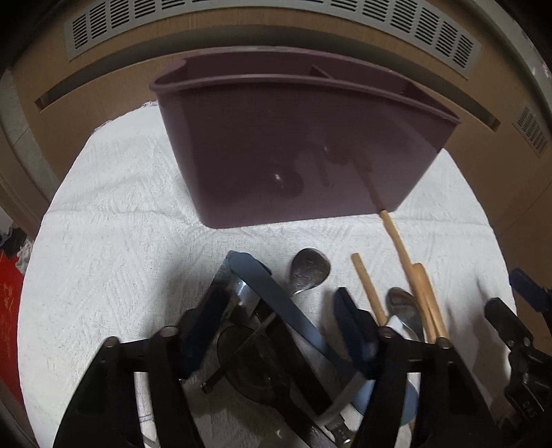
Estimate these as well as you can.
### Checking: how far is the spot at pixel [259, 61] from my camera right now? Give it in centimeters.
11.0 centimeters.

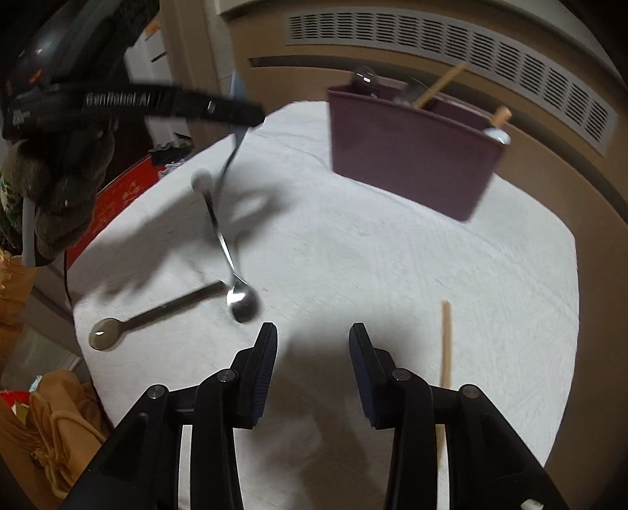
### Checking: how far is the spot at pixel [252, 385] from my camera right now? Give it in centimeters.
7.4 centimeters.

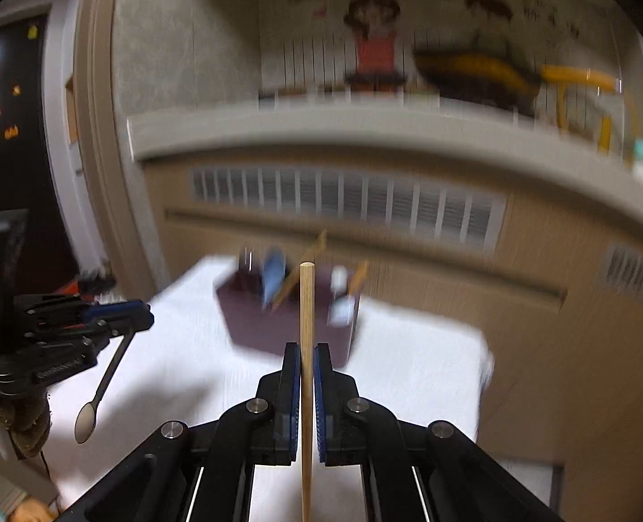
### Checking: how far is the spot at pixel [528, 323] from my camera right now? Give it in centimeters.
35.2 centimeters.

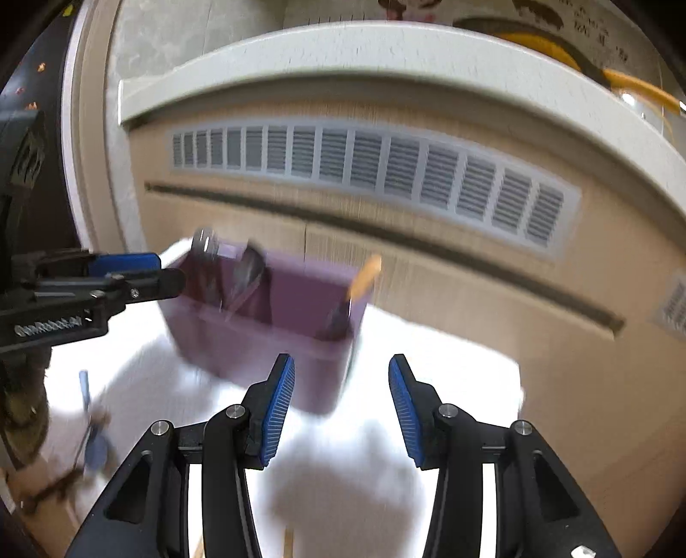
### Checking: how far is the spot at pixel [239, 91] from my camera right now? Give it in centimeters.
25.1 centimeters.

